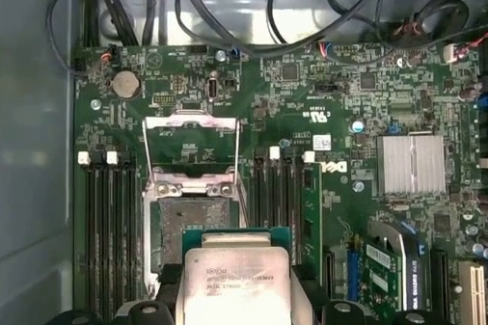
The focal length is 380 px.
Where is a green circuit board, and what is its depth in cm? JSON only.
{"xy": [300, 104], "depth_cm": 28.5}
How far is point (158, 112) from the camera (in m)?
0.287
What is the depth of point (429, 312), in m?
0.107
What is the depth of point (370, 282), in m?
0.244
